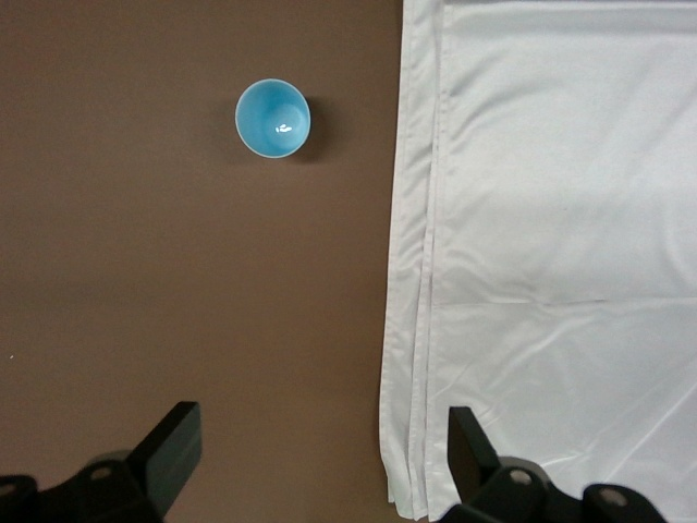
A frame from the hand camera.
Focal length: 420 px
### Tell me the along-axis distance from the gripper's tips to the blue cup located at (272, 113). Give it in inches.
14.0 inches

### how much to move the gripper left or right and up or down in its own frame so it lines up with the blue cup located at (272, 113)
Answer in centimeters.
8.4 centimeters to the left / 21.3 centimeters up

